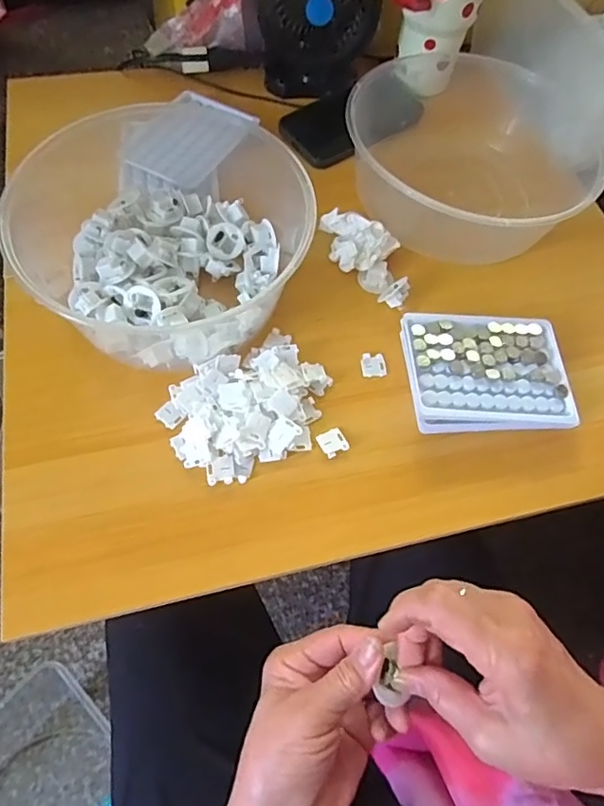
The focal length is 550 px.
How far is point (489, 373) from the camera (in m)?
0.430
